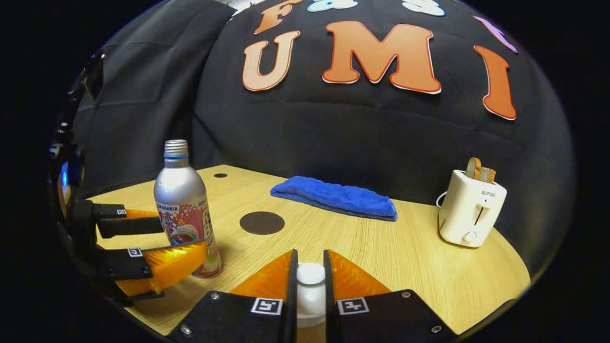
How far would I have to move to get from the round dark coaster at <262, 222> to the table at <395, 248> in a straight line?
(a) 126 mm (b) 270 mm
(b)

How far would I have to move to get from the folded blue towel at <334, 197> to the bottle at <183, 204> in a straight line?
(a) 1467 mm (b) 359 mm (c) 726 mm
(b)

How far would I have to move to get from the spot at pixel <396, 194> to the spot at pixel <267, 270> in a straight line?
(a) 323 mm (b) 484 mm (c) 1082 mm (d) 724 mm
(b)

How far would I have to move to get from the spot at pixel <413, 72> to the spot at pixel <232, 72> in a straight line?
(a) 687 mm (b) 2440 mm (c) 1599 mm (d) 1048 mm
(a)

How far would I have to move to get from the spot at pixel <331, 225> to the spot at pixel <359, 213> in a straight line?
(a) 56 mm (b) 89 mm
(b)

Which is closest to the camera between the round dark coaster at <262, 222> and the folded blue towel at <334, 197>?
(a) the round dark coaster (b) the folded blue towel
(a)

